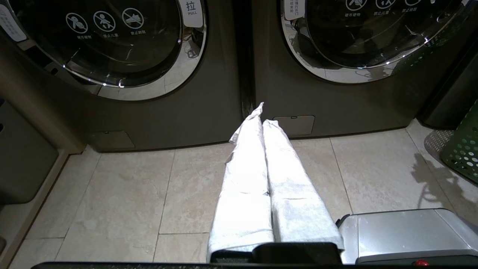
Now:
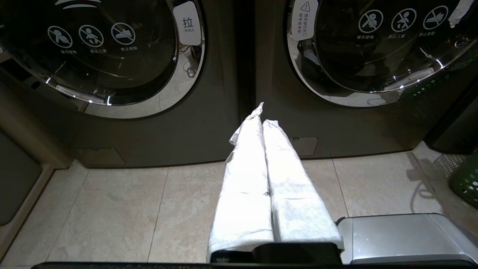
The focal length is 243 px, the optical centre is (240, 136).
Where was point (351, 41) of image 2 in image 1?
[341, 18]
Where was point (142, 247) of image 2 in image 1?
[153, 219]
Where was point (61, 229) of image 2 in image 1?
[78, 207]
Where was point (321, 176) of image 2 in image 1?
[319, 153]
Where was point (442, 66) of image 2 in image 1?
[425, 42]
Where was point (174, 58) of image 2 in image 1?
[178, 41]
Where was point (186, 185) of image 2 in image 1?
[192, 165]
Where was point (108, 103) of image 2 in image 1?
[120, 85]
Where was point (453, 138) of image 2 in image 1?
[443, 114]
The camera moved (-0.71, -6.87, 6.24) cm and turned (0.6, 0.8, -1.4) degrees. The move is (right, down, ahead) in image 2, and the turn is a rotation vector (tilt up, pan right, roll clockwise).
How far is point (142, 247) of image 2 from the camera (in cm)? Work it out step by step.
In image 1: (153, 219)
Lens distortion: small
With the camera's turn undone = (153, 219) rotated by (-0.6, -0.8, 1.4) degrees = (147, 220)
Parallax in y = 220 - 247 = -27 px
Pixels from centre = 220 - 136 = 84 px
Depth = (focal length × move down - pixels from centre × move ahead) / parallax = (243 × (-6.87) - 84 × 6.24) / (-27) = (-1669.41 - 524.16) / (-27) = -2193.57 / (-27) = 81.2 cm
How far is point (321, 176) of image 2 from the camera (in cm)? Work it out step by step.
In image 1: (319, 153)
Lens distortion: small
With the camera's turn undone = (319, 153) rotated by (-0.6, -0.8, 1.4) degrees = (315, 157)
Parallax in y = 157 - 176 = -19 px
Pixels from centre = 157 - 136 = 21 px
Depth = (focal length × move down - pixels from centre × move ahead) / parallax = (243 × (-6.87) - 21 × 6.24) / (-19) = (-1669.41 - 131.04) / (-19) = -1800.45 / (-19) = 94.8 cm
